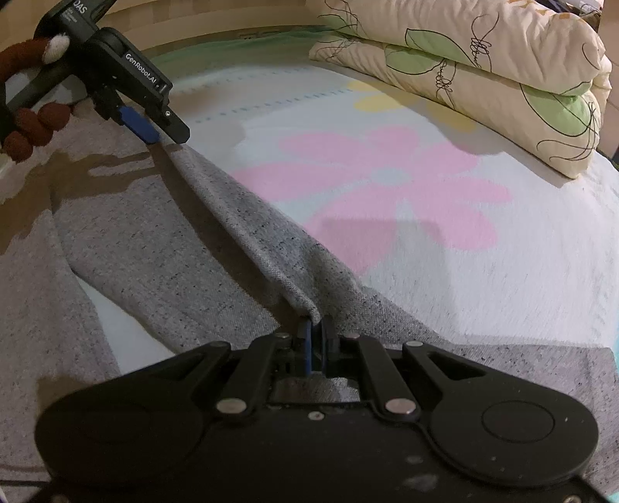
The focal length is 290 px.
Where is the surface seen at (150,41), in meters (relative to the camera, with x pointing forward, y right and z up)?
(0.494, -0.437, 0.567)

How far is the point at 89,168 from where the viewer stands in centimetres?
23.2

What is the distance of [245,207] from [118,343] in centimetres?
11.9

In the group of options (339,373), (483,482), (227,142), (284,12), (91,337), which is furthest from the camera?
(284,12)

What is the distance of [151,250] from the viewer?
17.3 centimetres

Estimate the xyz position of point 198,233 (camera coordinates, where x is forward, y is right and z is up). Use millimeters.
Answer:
(182, -81, 18)

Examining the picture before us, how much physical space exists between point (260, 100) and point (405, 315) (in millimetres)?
348

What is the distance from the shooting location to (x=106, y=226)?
0.185 metres

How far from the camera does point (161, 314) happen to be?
0.476 ft

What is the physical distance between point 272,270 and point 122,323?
9.8 cm

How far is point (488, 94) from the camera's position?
318 mm

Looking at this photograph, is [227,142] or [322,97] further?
[322,97]

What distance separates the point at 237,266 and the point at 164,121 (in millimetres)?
146

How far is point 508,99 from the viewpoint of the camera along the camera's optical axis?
297mm

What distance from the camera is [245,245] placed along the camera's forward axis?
0.543 ft

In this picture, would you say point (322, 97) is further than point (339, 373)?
Yes

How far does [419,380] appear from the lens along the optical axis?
2.85 inches

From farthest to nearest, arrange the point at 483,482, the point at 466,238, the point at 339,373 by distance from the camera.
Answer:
the point at 466,238
the point at 339,373
the point at 483,482

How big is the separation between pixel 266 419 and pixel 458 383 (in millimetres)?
47

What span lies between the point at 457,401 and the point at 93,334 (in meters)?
0.181

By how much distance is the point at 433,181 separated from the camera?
24.4 cm

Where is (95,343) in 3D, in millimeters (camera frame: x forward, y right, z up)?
(125, -129, -49)
